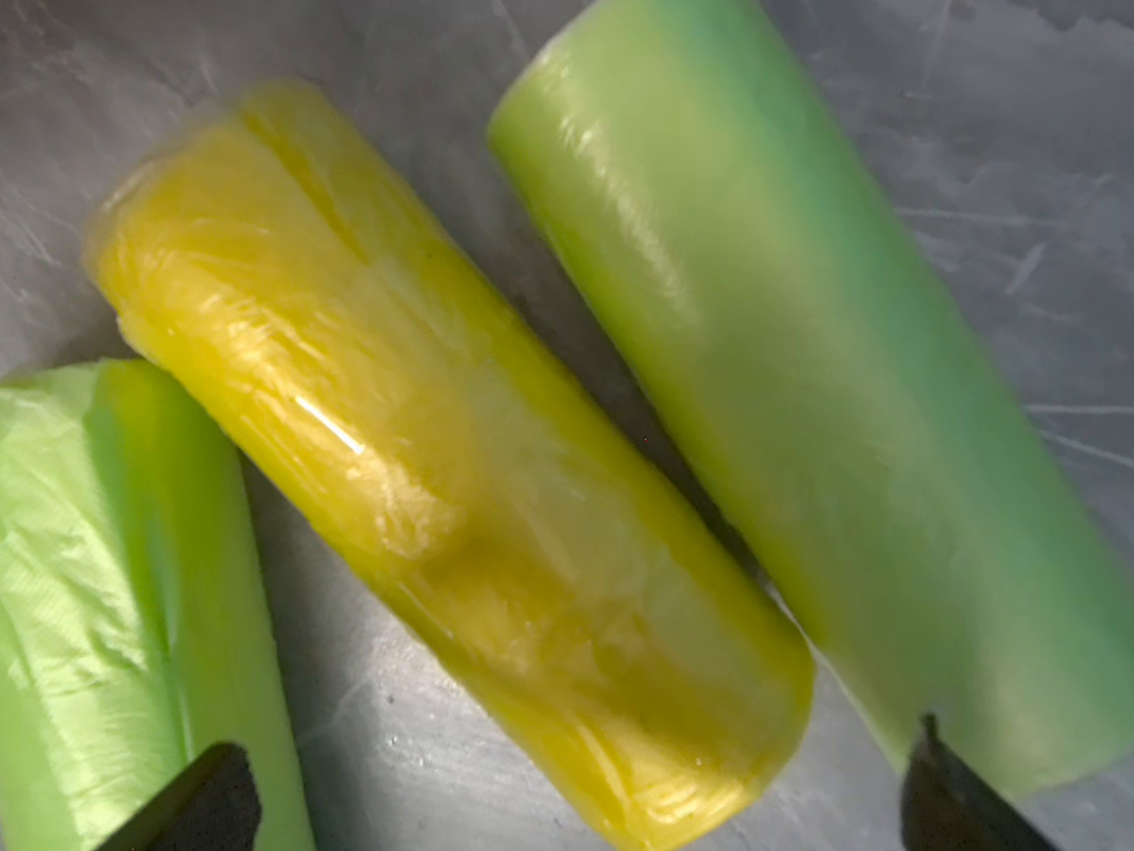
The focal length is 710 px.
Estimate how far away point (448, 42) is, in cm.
14.7
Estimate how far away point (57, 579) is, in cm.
11.7
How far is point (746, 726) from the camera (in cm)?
11.1
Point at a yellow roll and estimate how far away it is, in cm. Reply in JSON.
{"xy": [280, 276], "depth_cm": 10.7}
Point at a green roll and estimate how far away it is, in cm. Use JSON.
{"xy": [765, 294], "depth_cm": 10.5}
